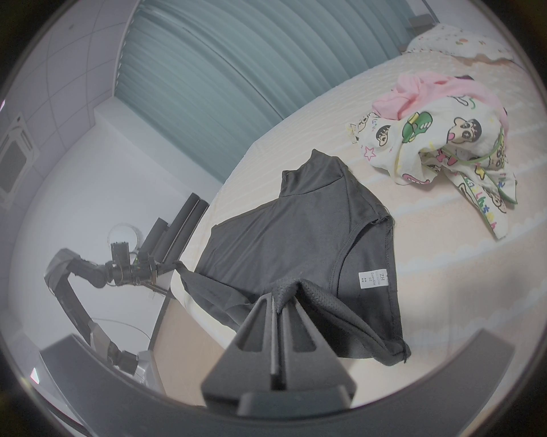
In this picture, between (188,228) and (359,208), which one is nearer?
(359,208)

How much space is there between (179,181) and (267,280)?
252.6 cm

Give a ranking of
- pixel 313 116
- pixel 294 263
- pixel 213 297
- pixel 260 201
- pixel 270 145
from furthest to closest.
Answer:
pixel 270 145 > pixel 313 116 > pixel 260 201 > pixel 213 297 > pixel 294 263

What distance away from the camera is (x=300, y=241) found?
0.827 feet

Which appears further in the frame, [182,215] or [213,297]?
[182,215]

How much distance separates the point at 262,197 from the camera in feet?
1.54

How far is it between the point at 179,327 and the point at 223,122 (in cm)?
250.7

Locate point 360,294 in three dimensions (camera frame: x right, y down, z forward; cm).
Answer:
(9.6, 8.3, 13.8)

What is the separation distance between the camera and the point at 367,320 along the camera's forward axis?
117mm

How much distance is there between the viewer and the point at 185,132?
1.83 meters

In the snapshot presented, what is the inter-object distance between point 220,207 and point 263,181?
1.160ft

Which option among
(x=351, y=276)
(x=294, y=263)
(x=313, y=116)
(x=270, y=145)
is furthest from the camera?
(x=270, y=145)

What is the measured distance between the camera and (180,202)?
2.15 m

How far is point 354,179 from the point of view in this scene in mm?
230

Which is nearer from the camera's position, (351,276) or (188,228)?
(351,276)

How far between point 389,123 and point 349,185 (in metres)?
0.12

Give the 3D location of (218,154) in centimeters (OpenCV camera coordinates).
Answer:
(-86.7, -100.6, 212.2)

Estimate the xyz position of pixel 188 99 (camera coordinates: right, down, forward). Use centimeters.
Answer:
(-106.8, -150.2, 137.5)

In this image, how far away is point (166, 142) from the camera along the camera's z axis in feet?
6.55

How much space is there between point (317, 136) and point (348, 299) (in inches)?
19.58

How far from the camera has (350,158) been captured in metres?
0.29

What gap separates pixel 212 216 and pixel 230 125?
146.5cm

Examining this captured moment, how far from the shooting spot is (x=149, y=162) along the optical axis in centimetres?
182.2
